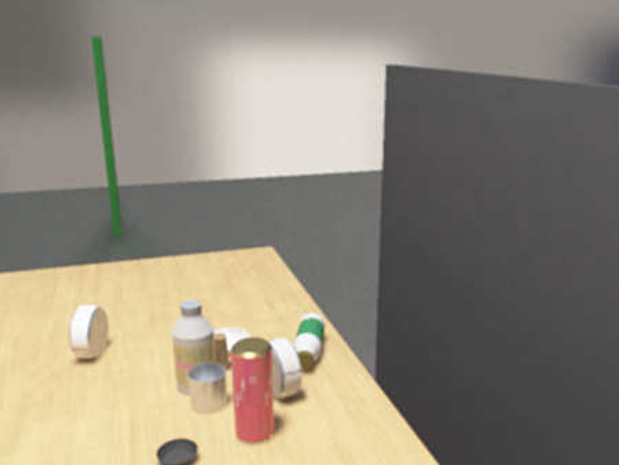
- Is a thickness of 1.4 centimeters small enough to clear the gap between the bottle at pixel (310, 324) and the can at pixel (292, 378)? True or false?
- True.
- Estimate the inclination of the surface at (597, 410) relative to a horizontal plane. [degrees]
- ~90 degrees.
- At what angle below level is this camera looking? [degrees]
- ~17 degrees.
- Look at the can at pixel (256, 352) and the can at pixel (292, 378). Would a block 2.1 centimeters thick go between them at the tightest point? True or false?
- True.
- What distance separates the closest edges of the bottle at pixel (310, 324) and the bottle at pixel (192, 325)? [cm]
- ~12.1 centimeters.
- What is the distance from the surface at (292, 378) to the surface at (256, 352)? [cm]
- ~12.7 centimeters.
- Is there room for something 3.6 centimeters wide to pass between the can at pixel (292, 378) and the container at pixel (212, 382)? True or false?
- True.
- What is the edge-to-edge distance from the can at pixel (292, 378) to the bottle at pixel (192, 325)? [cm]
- ~6.5 centimeters.
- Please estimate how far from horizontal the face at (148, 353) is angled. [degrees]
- ~0 degrees.
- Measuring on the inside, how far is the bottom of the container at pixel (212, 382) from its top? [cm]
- ~4.5 centimeters.
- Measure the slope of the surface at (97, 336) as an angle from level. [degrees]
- ~90 degrees.
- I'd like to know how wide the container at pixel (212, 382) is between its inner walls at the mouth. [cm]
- ~5.2 centimeters.
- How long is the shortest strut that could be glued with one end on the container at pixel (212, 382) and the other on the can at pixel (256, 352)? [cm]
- ~4.8 centimeters.
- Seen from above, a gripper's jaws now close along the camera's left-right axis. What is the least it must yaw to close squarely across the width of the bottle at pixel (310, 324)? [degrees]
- ~7 degrees.
